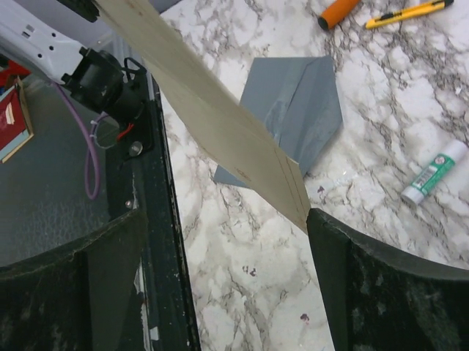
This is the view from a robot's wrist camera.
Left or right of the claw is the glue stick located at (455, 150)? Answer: Measured against the claw, the glue stick located at (455, 150) lies right.
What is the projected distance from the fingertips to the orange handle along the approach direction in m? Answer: Along the tool axis, the orange handle sits beyond the tool tip by 0.373m.
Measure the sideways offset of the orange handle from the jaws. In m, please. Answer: The sideways correction needed to align the end effector with the orange handle is 0.154m right.
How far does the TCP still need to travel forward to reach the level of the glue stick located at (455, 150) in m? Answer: The glue stick located at (455, 150) lies ahead of the gripper tips, along the gripper axis, by 0.137m.
